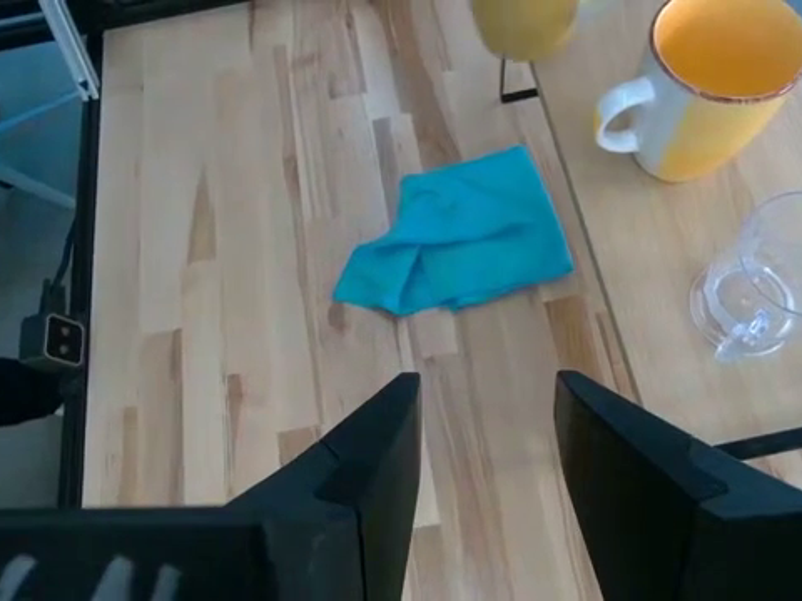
[request] State the lateral offset of the orange-lined mug at [724, 65] with respect to the gripper tips. (Unit: meters)
[reply] right 0.164
[request] does the teal cloth at [472, 247] fall within 1 metre of gripper tips
Yes or no?
[reply] Yes.
[request] in the cam frame, jaws up or down toward the orange-lined mug at [724, 65]
[reply] up
[request] Along the gripper's pointing direction, would the orange-lined mug at [724, 65] lie beyond a 0.21 metres advance? Yes or no?
[reply] Yes.
